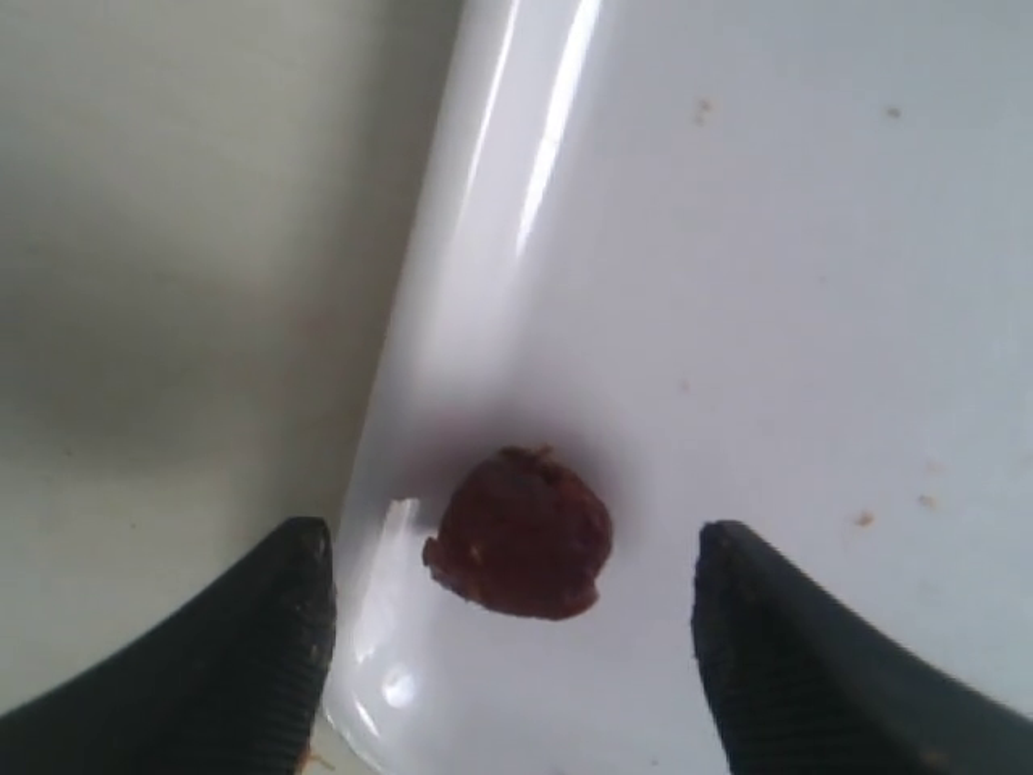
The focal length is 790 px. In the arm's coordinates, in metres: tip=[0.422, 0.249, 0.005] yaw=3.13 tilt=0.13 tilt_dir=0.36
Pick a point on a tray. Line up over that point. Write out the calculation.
Tray: pixel (719, 262)
Going straight down, the gripper lands at: (511, 561)
Gap right in the picture: about 0.029 m
Gap up in the picture: about 0.042 m
Picture right, in the arm's axes = (cos(yaw), sin(yaw)) = (cos(3.13), sin(3.13)) = (-1.000, 0.012)
Picture up, in the arm's axes = (-sin(yaw), cos(yaw)) = (-0.012, -1.000)
Move = gap right * picture right + gap up * picture up = 0.029 * (-1.000, 0.012) + 0.042 * (-0.012, -1.000) = (-0.030, -0.042) m
New position = tip + move = (0.422, 0.249) + (-0.030, -0.042) = (0.392, 0.207) m
Length of the move = sqrt((-0.030)^2 + (-0.042)^2) = 0.052 m
Lined up before moving (within 0.02 m)? 0.052 >= 0.02, so no
